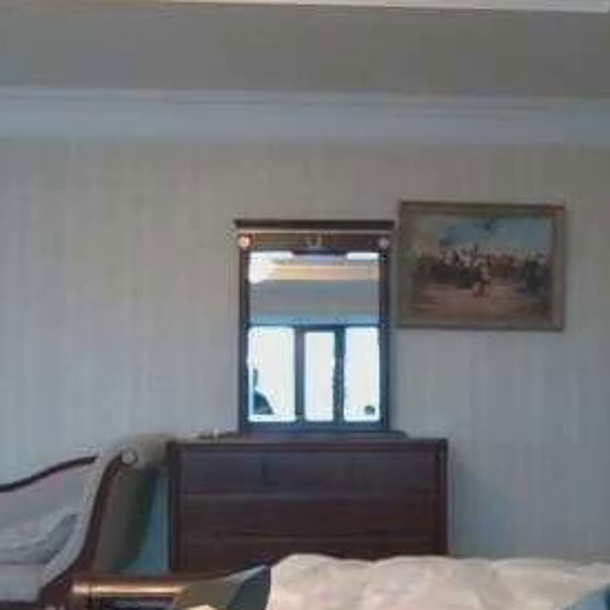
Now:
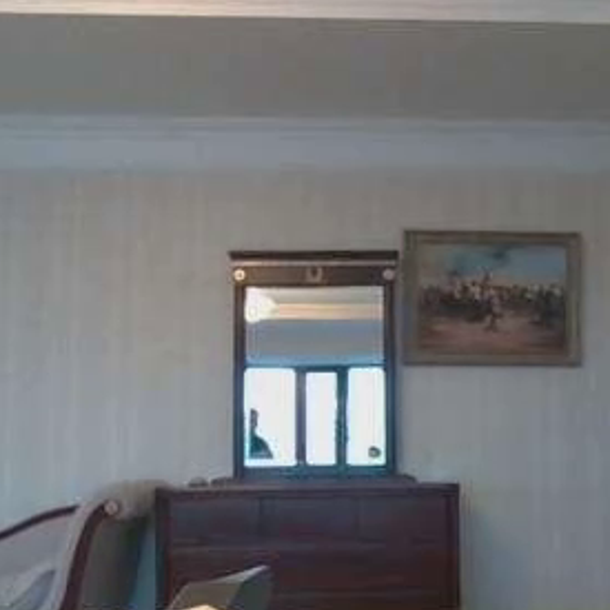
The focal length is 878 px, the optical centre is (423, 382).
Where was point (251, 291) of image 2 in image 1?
[254, 256]
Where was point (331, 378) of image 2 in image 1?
[329, 337]
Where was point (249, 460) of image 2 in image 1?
[253, 415]
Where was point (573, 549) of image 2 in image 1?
[553, 500]
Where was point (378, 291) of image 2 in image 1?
[374, 257]
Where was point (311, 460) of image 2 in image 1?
[310, 415]
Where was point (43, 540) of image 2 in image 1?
[64, 486]
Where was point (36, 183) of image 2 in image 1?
[51, 151]
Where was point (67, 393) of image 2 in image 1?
[83, 351]
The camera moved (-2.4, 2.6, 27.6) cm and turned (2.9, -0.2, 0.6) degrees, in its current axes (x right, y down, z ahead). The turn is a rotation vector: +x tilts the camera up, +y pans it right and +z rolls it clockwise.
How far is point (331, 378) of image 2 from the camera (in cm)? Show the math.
Same point in image 1: (329, 337)
Lens distortion: small
Corrected for the turn = (329, 337) rotated by (-2.9, 0.2, -0.6) degrees = (332, 382)
Disparity in y = 382 - 378 = 4 px, too small to triangulate
Estimated depth ≈ 386.3 cm
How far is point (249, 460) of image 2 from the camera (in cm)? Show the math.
Same point in image 1: (253, 415)
Lens distortion: small
Corrected for the turn = (253, 415) rotated by (-2.9, 0.2, -0.6) degrees = (256, 461)
Disparity in x = 256 - 249 = 7 px, too small to triangulate
Estimated depth ≈ 380.1 cm
